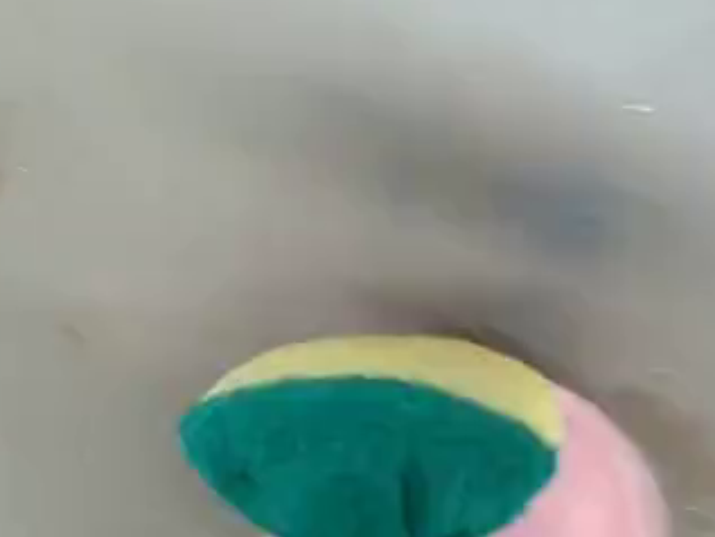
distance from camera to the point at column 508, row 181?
The point at column 508, row 181 lies at roughly 32.0 centimeters from the camera.
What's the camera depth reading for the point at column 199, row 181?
From the lens, the point at column 199, row 181 is about 34.1 centimeters away.
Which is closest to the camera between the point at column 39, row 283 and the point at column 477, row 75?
In this photo, of the point at column 39, row 283 and the point at column 477, row 75, the one closer to the camera is the point at column 477, row 75.
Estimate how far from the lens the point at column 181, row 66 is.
The picture puts the point at column 181, row 66 at a depth of 33.2 centimeters.
